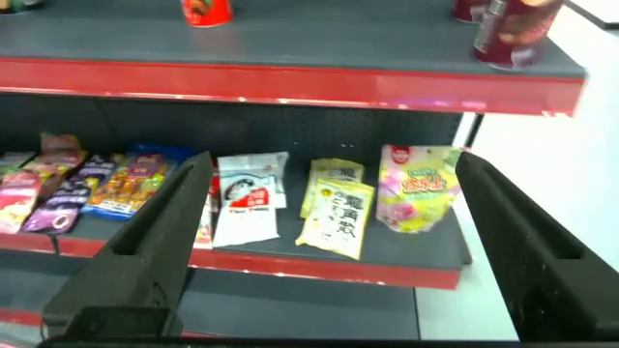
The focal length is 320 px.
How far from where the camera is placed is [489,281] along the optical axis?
1141mm

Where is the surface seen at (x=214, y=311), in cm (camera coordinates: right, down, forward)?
(-29.9, 42.0, 99.3)

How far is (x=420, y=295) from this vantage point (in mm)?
1102

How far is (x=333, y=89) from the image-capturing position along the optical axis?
35.9 centimetres

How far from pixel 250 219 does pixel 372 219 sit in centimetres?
27.2

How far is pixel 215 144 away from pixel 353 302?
0.634 m

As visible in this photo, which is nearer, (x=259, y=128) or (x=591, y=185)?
(x=259, y=128)

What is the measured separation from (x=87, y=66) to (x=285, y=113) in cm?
44.6

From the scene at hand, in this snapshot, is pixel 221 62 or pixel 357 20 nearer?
pixel 221 62

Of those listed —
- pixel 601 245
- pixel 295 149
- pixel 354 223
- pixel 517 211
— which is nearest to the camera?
pixel 517 211

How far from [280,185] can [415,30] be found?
464 millimetres

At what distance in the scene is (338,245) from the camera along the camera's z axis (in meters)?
0.657

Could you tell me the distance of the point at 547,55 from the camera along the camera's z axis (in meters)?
0.357

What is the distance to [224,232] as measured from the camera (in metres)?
0.689

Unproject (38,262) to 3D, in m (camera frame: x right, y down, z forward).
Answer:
(-0.953, 0.301, 1.119)

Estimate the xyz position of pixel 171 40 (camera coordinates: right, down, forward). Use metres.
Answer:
(-0.184, -0.180, 0.421)

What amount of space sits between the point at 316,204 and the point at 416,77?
0.423 m

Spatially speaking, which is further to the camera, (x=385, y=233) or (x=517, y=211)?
(x=385, y=233)

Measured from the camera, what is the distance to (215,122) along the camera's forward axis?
812 millimetres

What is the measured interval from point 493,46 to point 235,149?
0.664 m

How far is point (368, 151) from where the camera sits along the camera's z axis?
0.829 meters

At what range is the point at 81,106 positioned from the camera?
0.829 meters

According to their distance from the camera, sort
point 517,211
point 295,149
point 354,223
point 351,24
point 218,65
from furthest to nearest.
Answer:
point 295,149, point 354,223, point 351,24, point 218,65, point 517,211
